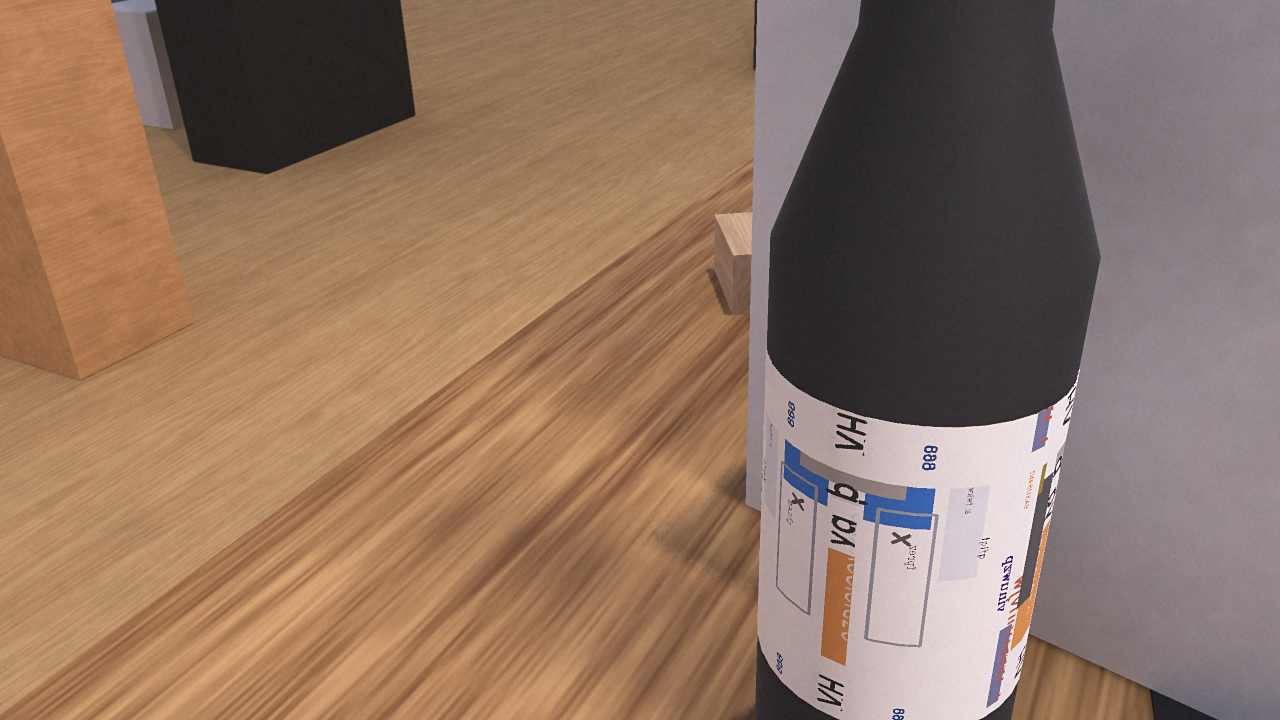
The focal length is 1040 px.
Prompt: Need depth of the spot at pixel 164,14 from the camera. Roughly is fine.
Response: 2.6 meters

Prompt: How far is the spot at pixel 227,282 from where the picture was taken? Roughly is fine.
Response: 2.0 meters

Prompt: What's the z-distance of the spot at pixel 103,155 from the camera? Roughly is fine.
Response: 1.7 meters

Prompt: What's the distance to the spot at pixel 582,496 from the camera position? Roughly is fine.
Response: 0.4 meters

Prompt: Which is the more distant of the spot at pixel 1123,315 and the spot at pixel 505,153?
Response: the spot at pixel 505,153

Prompt: Find the distance between the spot at pixel 582,496 and the spot at pixel 1123,315. Roughly is fine.
Response: 0.2 meters

